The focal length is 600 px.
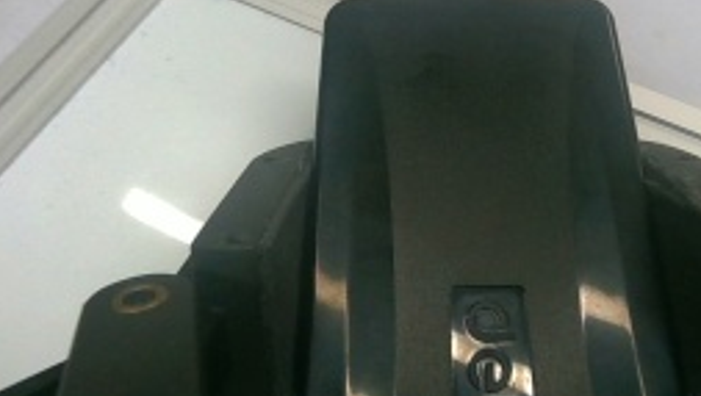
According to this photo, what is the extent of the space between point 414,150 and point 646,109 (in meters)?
0.07

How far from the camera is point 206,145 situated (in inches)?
5.08

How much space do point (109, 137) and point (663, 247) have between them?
4.26 inches

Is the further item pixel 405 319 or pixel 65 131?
pixel 65 131

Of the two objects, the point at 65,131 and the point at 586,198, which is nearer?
the point at 586,198

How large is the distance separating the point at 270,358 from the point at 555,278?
0.04 metres

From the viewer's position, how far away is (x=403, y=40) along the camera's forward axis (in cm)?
9.2

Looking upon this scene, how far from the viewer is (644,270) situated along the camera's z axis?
0.07m

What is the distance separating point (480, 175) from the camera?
81 mm

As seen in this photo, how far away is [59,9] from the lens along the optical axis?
0.482 ft

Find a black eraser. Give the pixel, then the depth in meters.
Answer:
(472,247), 0.077 meters

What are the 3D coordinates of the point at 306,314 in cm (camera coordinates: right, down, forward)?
(-0.5, 1.5, 7.9)

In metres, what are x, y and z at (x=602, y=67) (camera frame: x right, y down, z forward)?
(0.038, -0.019, 0.085)

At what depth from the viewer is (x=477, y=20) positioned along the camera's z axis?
0.09 metres

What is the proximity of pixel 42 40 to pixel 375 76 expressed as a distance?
0.09 metres

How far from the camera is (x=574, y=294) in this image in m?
0.07

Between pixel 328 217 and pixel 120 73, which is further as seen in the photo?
pixel 120 73

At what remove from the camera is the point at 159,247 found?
0.12m
